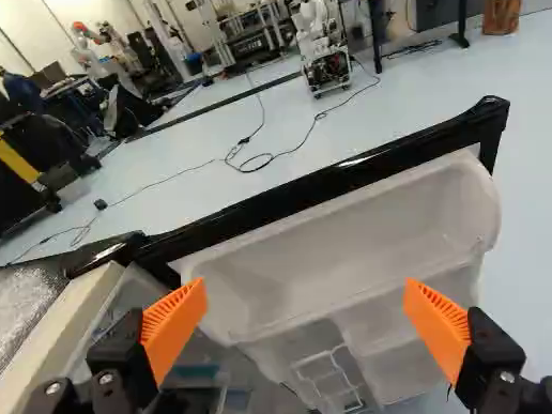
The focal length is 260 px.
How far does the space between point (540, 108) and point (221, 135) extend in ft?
9.40

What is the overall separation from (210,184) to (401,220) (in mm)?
2114

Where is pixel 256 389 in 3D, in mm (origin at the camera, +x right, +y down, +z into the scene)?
(-54, 496, 662)

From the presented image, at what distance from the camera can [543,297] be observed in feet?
2.34

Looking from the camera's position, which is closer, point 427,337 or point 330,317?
point 427,337

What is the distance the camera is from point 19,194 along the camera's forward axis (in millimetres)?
3217

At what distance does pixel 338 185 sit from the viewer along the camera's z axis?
286mm

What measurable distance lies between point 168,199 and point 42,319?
2238 millimetres

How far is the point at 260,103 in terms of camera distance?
3.59 meters

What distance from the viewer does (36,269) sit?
1.221 ft

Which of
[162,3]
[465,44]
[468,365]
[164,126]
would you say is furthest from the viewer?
[162,3]

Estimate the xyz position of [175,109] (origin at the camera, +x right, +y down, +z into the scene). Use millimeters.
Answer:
(-1830, -1795, 5166)

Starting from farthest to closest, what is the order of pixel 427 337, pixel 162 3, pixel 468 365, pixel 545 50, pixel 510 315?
pixel 162 3
pixel 545 50
pixel 510 315
pixel 427 337
pixel 468 365

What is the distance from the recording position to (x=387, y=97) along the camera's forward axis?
2308mm

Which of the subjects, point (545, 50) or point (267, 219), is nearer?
point (267, 219)

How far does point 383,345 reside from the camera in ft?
1.37

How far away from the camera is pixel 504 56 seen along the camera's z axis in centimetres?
208.2

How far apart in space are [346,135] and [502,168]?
1120mm

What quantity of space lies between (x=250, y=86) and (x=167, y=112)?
182.3 centimetres

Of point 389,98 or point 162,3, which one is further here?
point 162,3

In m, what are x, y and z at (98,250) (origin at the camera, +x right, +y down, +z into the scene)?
(-0.212, 0.054, 0.331)

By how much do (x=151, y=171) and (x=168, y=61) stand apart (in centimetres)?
482.4

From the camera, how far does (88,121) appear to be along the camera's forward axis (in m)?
5.14
